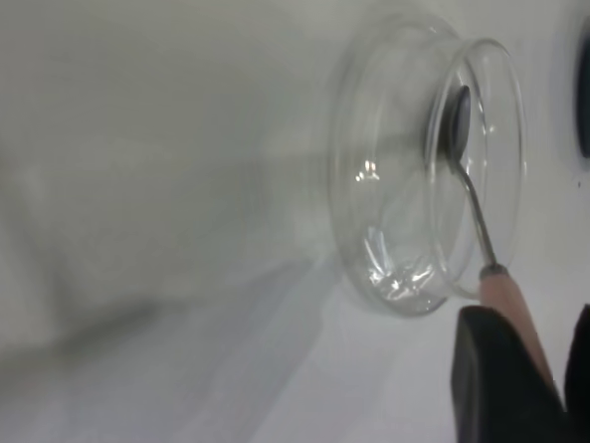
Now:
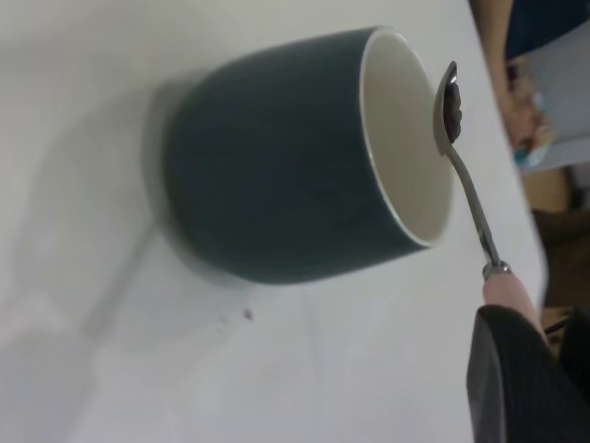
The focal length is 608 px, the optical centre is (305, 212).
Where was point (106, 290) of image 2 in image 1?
[553, 112]
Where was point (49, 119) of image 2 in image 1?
[562, 0]
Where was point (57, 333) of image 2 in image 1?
[539, 116]
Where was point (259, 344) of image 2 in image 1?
[577, 214]
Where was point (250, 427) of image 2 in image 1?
[564, 259]
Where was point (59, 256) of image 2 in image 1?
[548, 76]
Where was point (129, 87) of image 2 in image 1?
[581, 8]
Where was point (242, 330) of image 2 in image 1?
[574, 197]
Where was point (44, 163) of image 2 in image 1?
[556, 22]
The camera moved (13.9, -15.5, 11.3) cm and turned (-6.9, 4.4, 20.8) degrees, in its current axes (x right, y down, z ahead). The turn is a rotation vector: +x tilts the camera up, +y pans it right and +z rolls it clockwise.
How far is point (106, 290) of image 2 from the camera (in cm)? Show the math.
Same point in image 1: (553, 112)
Lens distortion: small
Corrected for the turn = (553, 112) rotated by (6.9, -4.4, -20.8) degrees = (444, -35)
Disparity in x = 444 - 106 = 338 px
Pixels from centre = 444 - 305 = 139 px
Depth = (focal length × move right - pixels from centre × move ahead) / disparity = (608 × 13.9 - 139 × 11.3) / 338 = (8451.2 - 1570.7) / 338 = 6880.5 / 338 = 20.4 cm
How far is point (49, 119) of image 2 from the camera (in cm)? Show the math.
Same point in image 1: (562, 0)
Lens distortion: small
Corrected for the turn = (562, 0) rotated by (6.9, -4.4, -20.8) degrees = (416, -152)
Disparity in x = 416 - 49 = 367 px
Pixels from centre = 416 - 305 = 111 px
Depth = (focal length × move right - pixels from centre × move ahead) / disparity = (608 × 13.9 - 111 × 11.3) / 367 = (8451.2 - 1254.3) / 367 = 7196.9 / 367 = 19.6 cm
